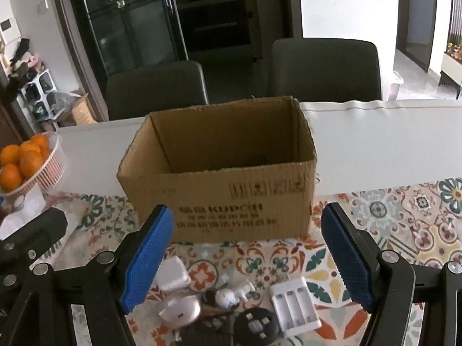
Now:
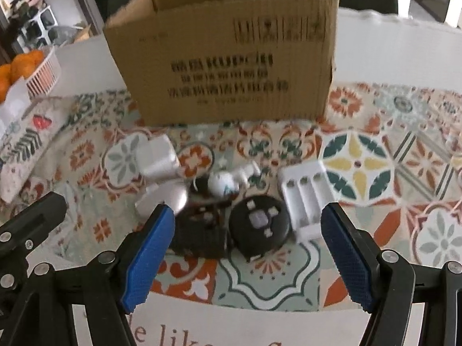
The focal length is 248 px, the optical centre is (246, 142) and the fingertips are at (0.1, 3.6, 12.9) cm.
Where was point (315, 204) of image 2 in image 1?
[298, 310]
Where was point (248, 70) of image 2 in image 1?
[243, 213]
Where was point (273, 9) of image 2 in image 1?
[261, 175]
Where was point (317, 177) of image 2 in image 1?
[300, 289]
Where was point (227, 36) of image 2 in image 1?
[225, 194]
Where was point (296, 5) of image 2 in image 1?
[280, 171]
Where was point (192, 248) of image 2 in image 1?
[206, 344]
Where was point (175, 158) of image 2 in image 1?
[187, 277]
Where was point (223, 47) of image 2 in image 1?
[222, 200]
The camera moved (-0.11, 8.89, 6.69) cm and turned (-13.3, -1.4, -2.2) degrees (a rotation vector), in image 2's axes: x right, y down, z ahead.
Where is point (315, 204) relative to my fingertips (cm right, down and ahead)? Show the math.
In image 1: (298, 310)
Lens distortion: too large to triangulate
Estimated depth ≈ 22.1 cm
Right of the camera ≈ 6.4 cm
Down from the camera ≈ 5.8 cm
From the fingertips = (right, down, depth) - fingertips = (6.4, 5.8, 22.1) - (0.1, 3.6, 12.9) = (6.3, 2.2, 9.2) cm
Is that point where the fingertips would close? no
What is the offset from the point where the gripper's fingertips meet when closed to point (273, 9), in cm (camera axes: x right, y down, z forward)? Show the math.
In image 1: (261, 175)
Lens distortion: too large to triangulate
Estimated depth ≈ 18.5 cm
Right of the camera ≈ 2.2 cm
Down from the camera ≈ -11.2 cm
From the fingertips = (right, down, depth) - fingertips = (2.2, -11.2, 18.5) - (0.1, 3.6, 12.9) = (2.1, -14.8, 5.6) cm
Is that point where the fingertips would close? no
